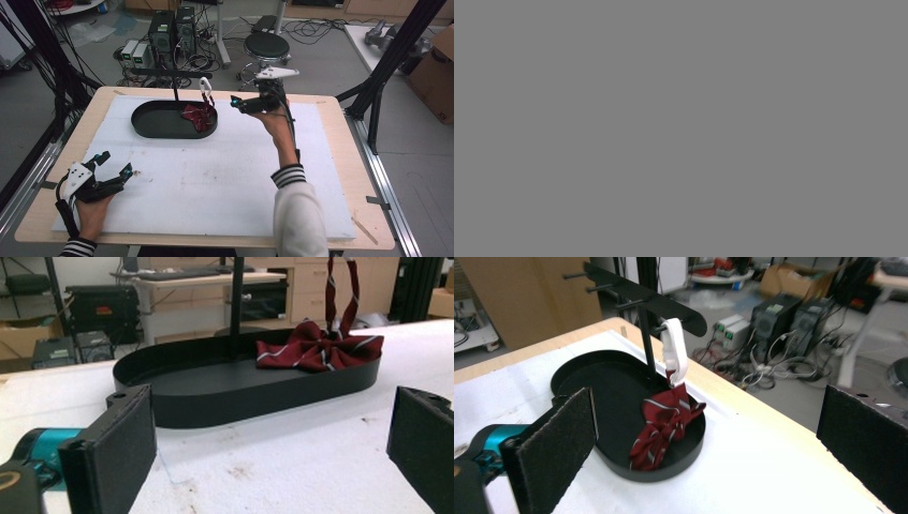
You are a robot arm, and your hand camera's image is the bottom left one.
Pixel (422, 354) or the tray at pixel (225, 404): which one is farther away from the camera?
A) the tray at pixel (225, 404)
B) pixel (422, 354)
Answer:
B) pixel (422, 354)
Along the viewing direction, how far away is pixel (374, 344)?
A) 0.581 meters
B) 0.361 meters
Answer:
B) 0.361 meters
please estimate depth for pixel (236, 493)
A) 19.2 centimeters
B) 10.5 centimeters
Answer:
A) 19.2 centimeters
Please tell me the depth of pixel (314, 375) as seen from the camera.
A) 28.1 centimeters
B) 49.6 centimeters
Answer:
A) 28.1 centimeters
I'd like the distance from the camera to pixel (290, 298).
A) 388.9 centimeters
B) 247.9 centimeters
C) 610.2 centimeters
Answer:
B) 247.9 centimeters
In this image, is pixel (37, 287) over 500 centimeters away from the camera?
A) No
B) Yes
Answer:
A) No
